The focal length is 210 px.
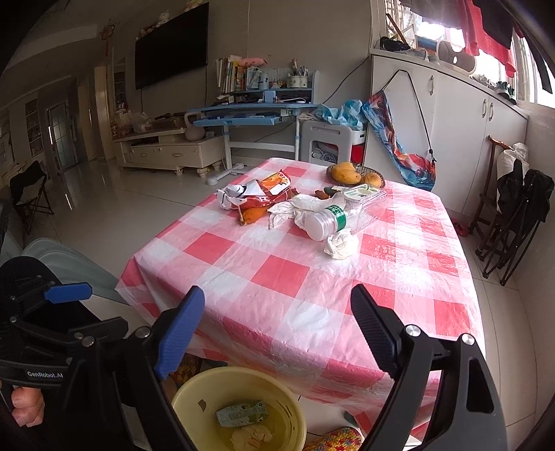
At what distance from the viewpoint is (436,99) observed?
2.556ft

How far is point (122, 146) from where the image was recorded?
1864mm

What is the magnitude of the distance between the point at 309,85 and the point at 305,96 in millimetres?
88

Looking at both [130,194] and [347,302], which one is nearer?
[347,302]

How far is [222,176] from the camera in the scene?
160.0 centimetres

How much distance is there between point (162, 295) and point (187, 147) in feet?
5.09

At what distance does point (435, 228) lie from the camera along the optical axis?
33.0cm

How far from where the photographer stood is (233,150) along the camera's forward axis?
174.8cm

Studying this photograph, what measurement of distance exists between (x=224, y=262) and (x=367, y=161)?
1.22 metres

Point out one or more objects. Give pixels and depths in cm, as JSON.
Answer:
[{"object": "plastic bottle", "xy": [333, 219], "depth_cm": 28.1}, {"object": "table", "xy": [278, 288], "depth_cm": 23.6}, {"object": "torn snack bag", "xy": [258, 194], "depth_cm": 33.5}, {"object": "mangoes", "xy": [347, 173], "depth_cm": 45.1}]

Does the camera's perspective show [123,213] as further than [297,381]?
Yes

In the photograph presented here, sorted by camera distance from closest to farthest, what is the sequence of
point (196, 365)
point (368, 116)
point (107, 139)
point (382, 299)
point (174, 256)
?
point (382, 299) < point (174, 256) < point (196, 365) < point (368, 116) < point (107, 139)

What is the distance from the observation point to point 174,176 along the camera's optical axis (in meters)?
1.73

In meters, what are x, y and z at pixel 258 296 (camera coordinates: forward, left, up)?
(0.225, 0.021, -0.069)

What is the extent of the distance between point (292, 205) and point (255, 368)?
0.28 meters

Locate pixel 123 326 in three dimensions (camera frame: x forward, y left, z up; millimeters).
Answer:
(118, 116, -70)

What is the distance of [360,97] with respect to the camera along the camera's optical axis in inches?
45.84

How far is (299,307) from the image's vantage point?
0.702ft
